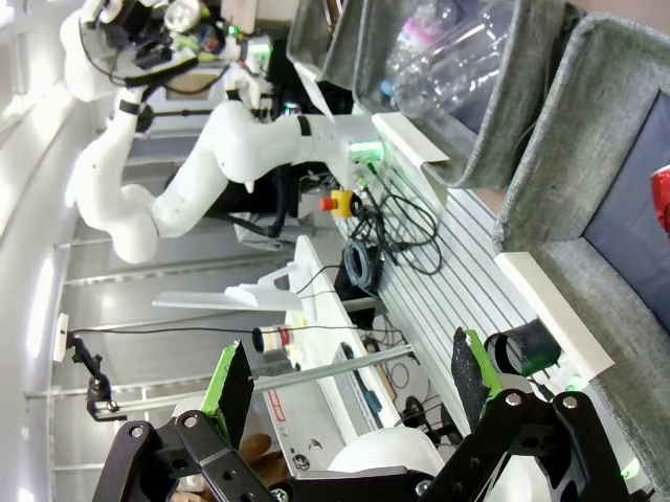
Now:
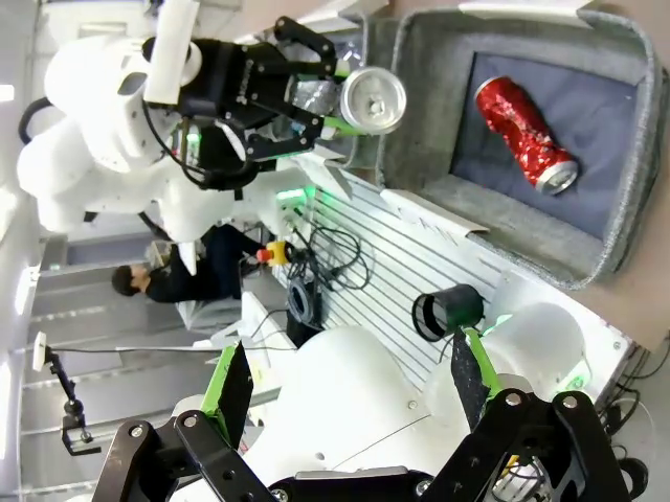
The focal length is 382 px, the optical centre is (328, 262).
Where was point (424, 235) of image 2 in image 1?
hidden
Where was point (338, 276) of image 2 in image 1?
[406, 251]
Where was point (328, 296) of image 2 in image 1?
[390, 267]
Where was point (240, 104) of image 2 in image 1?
moved
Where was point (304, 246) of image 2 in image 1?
[373, 206]
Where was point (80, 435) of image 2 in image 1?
[106, 405]
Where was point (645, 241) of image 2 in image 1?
out of view
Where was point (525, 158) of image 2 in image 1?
out of view
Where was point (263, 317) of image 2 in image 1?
[316, 270]
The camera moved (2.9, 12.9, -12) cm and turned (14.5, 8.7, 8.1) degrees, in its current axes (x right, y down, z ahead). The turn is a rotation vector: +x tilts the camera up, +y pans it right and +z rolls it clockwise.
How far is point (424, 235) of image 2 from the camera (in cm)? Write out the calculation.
In image 1: hidden, so can't triangulate
Estimated depth ≈ 64.1 cm
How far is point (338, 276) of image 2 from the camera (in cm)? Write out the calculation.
In image 1: (406, 251)
Lens distortion: small
Corrected for the turn = (406, 251) rotated by (-14.5, -8.7, -8.1) degrees = (352, 341)
Shift in y = 341 - 276 = 65 px
Pixels from centre = 341 - 262 = 79 px
Depth = (focal length * move down - pixels from centre * move ahead) / shift = (382 * 12.9 - 79 * (-12)) / 65 = (4927.8 - (-948)) / 65 = 5875.8 / 65 = 90.4 cm
